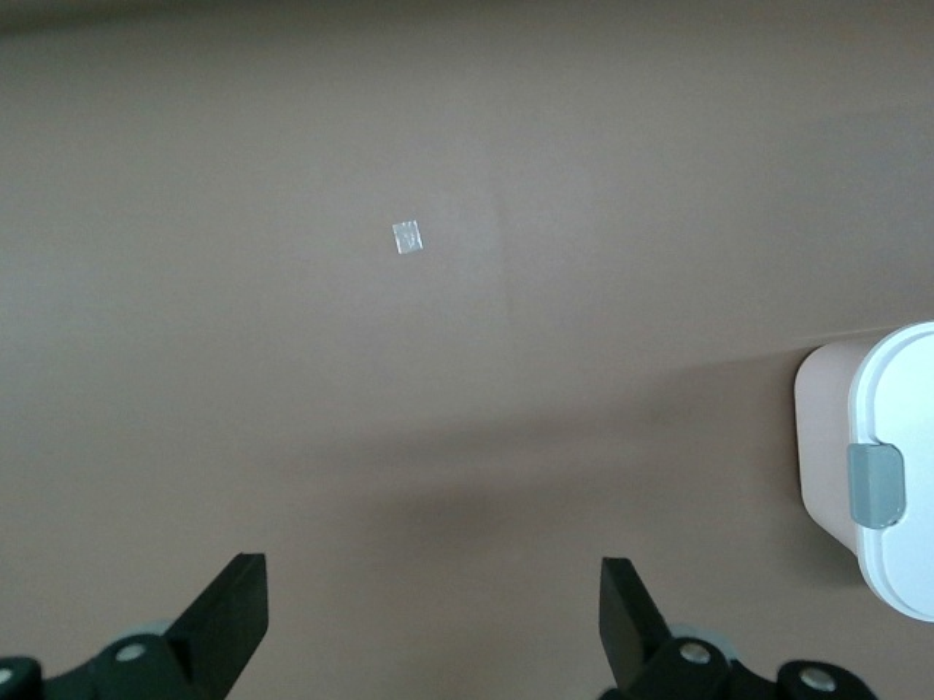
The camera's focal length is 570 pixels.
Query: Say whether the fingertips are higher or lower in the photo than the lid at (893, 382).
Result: In the photo, the fingertips appear lower than the lid at (893, 382).
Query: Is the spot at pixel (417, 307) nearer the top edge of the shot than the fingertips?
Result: Yes.
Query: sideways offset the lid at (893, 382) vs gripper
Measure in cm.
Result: Should be 32.6cm right.
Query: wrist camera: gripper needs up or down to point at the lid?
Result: Move up in the image.
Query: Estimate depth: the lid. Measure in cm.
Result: Somewhere near 41.9cm.
